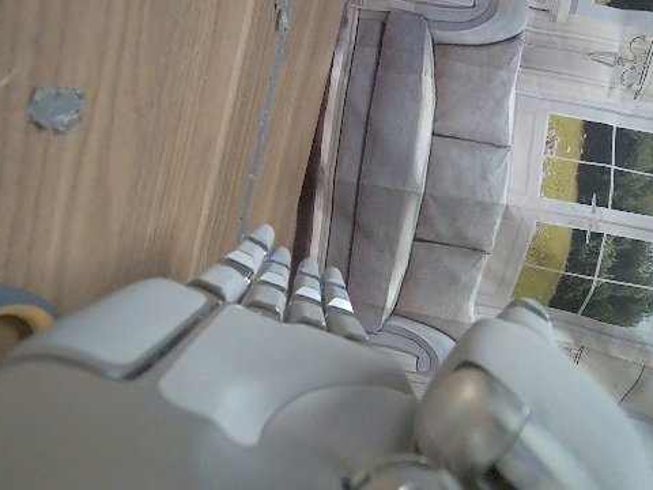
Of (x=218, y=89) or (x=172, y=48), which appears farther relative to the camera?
(x=218, y=89)

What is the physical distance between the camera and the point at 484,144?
522 millimetres

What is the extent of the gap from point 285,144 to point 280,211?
0.323 feet

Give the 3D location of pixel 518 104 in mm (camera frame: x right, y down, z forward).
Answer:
(356, -240, 524)

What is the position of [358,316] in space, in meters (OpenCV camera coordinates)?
(0.065, 0.129, 0.579)

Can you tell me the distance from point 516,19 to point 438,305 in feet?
1.665

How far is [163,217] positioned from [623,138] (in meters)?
0.727

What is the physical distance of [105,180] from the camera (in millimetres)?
164

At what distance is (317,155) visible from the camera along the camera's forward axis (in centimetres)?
57.3

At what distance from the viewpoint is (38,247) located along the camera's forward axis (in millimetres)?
141

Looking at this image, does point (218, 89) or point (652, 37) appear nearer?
point (218, 89)

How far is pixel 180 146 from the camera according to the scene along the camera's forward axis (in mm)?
212

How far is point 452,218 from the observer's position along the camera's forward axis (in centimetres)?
54.0

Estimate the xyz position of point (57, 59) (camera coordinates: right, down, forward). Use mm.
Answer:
(-99, -64, 130)

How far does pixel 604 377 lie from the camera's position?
53.2 centimetres

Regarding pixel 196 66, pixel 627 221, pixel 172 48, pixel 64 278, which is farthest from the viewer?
pixel 627 221

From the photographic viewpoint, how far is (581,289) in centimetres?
49.7

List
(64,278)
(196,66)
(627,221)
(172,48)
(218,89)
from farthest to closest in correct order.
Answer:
(627,221), (218,89), (196,66), (172,48), (64,278)

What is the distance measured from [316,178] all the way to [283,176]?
5.29 inches

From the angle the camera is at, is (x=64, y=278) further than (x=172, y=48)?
No

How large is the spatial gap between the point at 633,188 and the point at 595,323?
0.238 metres

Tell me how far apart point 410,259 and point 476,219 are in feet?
0.463

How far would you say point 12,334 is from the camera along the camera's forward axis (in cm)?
13.7
